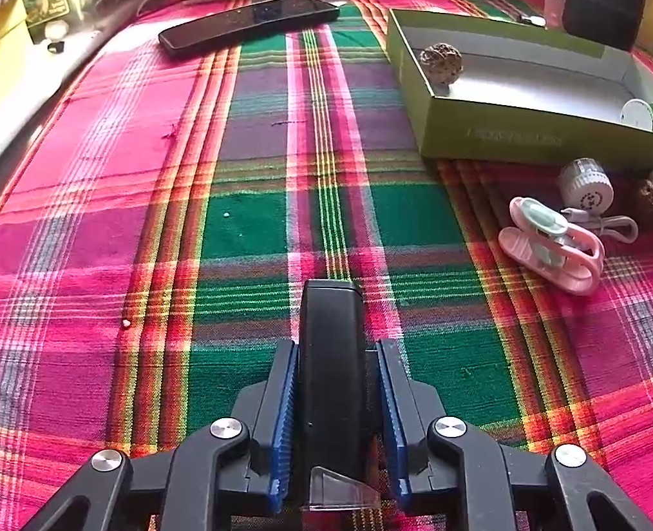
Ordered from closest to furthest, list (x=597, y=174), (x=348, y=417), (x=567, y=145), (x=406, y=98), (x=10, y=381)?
(x=348, y=417)
(x=10, y=381)
(x=597, y=174)
(x=567, y=145)
(x=406, y=98)

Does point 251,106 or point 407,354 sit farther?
point 251,106

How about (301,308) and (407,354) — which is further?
(407,354)

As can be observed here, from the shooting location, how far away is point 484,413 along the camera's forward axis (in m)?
0.118

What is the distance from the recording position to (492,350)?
0.430 feet

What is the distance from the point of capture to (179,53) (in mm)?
265

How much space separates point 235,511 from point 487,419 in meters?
0.087

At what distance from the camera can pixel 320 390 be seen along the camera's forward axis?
0.319ft

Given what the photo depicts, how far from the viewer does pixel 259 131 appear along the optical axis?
0.677 feet

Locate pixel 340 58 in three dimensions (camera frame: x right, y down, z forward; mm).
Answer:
(10, -149, 259)

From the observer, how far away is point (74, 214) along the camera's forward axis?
0.564 feet

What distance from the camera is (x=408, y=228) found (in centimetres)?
16.5

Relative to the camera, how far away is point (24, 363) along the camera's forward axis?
0.411 ft

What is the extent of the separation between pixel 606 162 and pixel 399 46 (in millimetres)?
144

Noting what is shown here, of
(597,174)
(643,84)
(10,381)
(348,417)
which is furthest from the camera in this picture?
(643,84)

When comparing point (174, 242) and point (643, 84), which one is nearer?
point (174, 242)

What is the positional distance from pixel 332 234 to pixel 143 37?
1.022 feet

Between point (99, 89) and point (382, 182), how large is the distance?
23.6 centimetres

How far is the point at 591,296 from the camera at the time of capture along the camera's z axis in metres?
0.142

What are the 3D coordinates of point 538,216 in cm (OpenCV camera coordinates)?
(8.2, -1.8, 13.8)

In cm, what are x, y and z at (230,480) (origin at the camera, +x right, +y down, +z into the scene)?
(-1.9, 4.2, 6.8)

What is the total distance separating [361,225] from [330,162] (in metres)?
0.043

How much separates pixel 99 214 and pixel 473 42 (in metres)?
0.285
